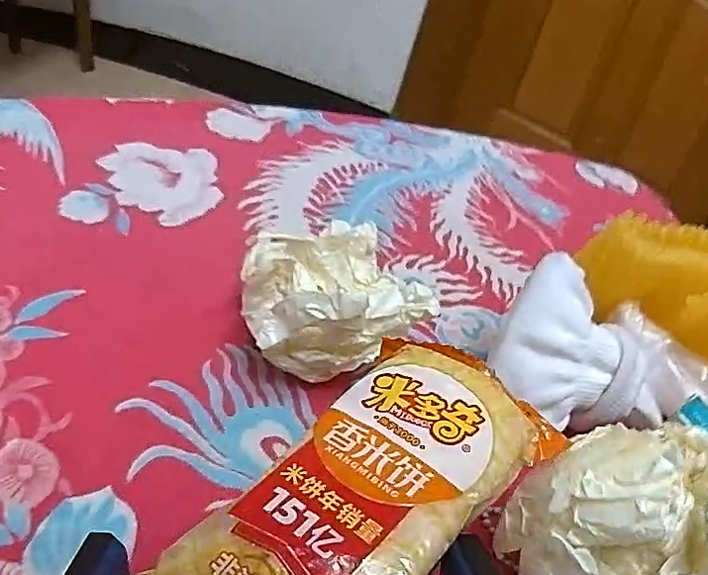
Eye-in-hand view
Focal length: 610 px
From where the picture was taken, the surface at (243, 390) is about 0.20 meters away.
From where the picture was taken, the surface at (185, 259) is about 0.24 meters away.
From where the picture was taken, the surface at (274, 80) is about 1.61 meters away.
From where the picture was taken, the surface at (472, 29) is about 1.47 meters away.
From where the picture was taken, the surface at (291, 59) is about 1.57 meters away.
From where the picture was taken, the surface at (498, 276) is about 0.29 meters away.
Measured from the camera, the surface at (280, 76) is 1.60 meters away.
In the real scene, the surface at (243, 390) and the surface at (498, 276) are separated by 0.15 meters, point to point.
